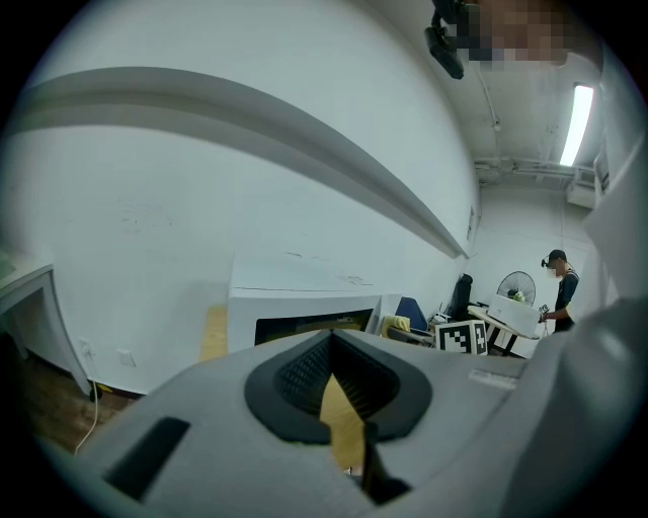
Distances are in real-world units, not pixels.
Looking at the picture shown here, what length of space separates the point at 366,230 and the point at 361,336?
32.57 inches

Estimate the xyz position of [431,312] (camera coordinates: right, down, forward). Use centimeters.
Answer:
(158.2, 85.1, 196.8)

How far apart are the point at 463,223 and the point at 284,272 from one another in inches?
89.05

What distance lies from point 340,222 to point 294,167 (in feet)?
1.119

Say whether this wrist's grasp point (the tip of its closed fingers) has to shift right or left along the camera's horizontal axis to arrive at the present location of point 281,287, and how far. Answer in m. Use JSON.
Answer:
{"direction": "left", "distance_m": 0.086}

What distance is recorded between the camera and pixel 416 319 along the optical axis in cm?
96.5

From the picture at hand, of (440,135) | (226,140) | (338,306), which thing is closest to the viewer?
(338,306)

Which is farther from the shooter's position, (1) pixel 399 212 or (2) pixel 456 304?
(2) pixel 456 304

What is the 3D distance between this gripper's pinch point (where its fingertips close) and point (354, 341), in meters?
0.023

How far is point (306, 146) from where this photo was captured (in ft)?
1.909

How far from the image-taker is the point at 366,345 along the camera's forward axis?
8.4cm

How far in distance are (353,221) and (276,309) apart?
686 mm

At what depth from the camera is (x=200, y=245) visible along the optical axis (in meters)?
0.459

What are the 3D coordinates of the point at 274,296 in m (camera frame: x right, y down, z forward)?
(-0.078, 0.061, 0.217)

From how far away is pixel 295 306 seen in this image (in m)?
0.235

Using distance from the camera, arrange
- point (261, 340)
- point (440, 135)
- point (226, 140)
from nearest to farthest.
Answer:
point (261, 340) → point (226, 140) → point (440, 135)

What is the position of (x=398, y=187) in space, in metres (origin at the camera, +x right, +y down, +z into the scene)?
(0.412, -0.397, 0.794)

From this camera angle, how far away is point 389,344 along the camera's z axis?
83 millimetres

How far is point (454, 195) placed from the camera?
121.0cm

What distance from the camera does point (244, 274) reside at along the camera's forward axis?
10.40 inches

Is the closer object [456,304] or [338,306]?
[338,306]

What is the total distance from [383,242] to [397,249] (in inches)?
7.71

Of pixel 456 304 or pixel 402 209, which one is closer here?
pixel 402 209

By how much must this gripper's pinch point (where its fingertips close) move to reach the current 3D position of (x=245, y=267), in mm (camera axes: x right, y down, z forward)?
(-184, -28, 196)

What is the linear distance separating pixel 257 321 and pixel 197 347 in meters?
0.624

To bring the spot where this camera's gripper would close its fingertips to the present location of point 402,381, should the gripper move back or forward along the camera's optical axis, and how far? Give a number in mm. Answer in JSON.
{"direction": "back", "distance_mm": 61}

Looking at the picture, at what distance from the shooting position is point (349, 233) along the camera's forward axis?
2.657 ft
